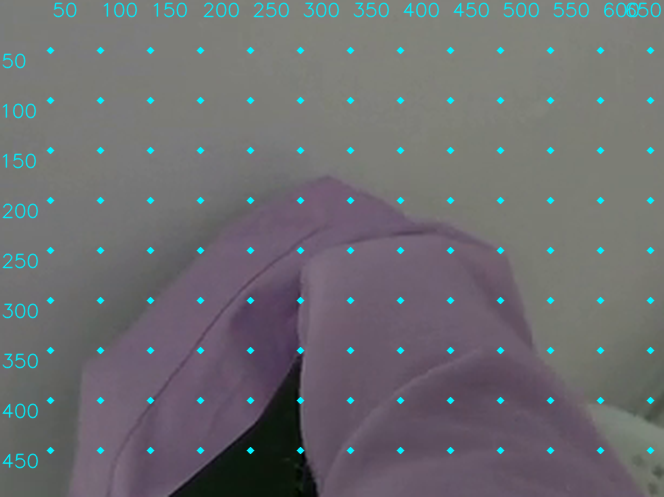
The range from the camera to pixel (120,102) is 10 inches.
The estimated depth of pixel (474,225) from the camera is 16 inches.
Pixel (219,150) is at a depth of 11 inches.
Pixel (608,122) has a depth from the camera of 18 inches.
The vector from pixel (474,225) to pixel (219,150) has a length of 6 inches.
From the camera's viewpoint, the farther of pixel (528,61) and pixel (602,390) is pixel (602,390).
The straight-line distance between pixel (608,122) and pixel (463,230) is 5 inches.
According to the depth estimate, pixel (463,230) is 15 inches from the camera.
